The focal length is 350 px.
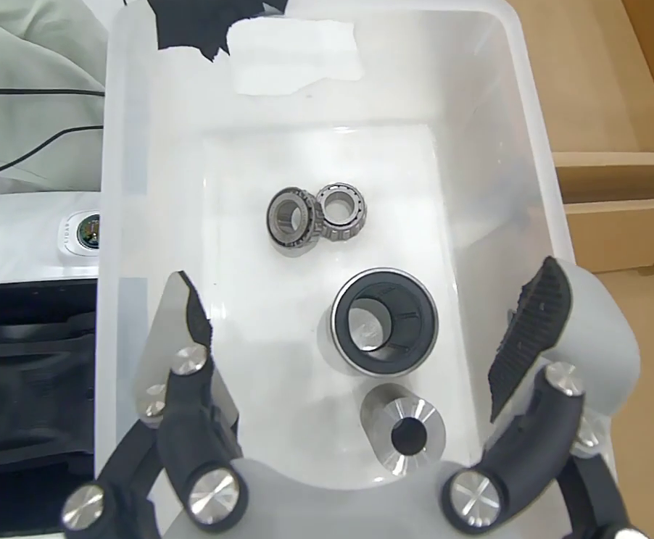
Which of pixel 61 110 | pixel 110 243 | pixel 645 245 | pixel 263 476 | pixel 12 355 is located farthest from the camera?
pixel 12 355

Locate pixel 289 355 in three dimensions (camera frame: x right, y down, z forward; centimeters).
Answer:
(-2.4, 5.4, 22.4)

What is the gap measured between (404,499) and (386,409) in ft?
0.39

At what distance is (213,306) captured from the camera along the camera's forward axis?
22.8 centimetres

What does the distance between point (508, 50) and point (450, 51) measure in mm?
40

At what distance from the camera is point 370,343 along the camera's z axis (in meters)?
0.22

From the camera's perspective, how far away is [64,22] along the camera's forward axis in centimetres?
47.3

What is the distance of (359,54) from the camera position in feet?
0.62

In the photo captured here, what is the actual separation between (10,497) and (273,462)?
0.48 m

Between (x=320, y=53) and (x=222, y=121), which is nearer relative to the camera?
(x=320, y=53)

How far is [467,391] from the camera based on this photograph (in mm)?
218

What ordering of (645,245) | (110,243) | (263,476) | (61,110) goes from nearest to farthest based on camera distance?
(263,476) < (110,243) < (645,245) < (61,110)

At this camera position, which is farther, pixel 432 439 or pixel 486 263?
pixel 486 263

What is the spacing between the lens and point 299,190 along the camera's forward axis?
0.703 feet

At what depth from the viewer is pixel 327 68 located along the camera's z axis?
196mm

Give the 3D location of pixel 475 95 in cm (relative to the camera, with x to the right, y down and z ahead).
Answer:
(8.6, -10.3, 19.0)

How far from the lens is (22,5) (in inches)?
17.37

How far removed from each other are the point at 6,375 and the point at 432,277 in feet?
1.91

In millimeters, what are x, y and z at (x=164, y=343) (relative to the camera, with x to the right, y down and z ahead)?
(-43, 20, 97)

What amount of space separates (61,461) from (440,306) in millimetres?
589

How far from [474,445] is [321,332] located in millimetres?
121

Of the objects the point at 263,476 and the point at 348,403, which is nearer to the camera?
the point at 263,476

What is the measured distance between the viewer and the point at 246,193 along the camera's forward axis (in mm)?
241
